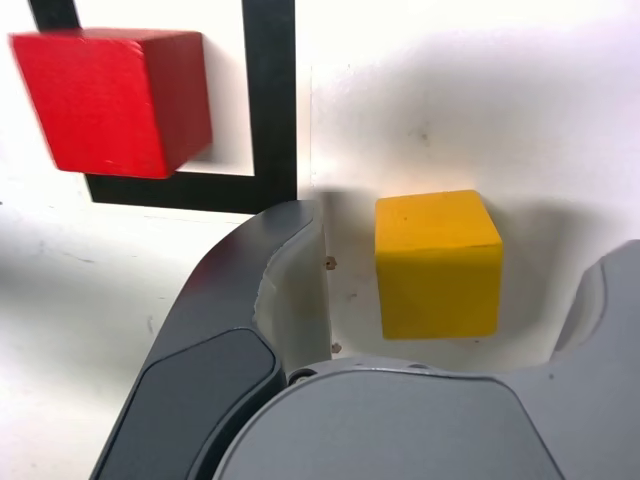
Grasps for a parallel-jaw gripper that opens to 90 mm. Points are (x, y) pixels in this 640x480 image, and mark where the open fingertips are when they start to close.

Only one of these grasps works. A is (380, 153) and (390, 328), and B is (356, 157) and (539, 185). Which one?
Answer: A

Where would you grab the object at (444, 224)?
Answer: [[350, 254], [513, 244]]

